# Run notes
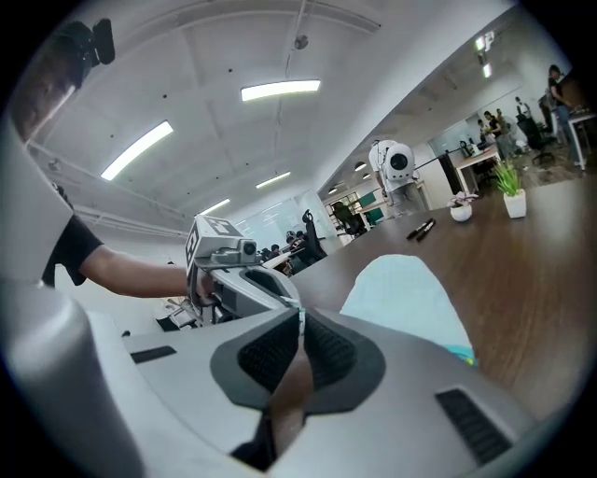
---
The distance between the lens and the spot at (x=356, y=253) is 0.5 metres.
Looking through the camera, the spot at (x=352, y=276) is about 0.4 metres away.
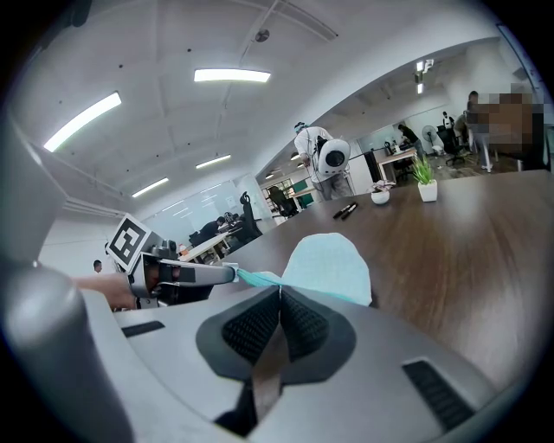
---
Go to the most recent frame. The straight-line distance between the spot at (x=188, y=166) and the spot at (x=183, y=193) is 1.1 metres.
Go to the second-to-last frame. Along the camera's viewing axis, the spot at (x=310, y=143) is 4.4 metres out.
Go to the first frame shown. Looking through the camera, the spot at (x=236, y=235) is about 0.2 metres away.
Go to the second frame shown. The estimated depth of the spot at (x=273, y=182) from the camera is 6.7 metres.
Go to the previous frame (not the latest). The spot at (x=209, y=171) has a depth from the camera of 3.4 metres.
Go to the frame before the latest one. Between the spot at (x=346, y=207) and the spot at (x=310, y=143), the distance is 3.1 metres.
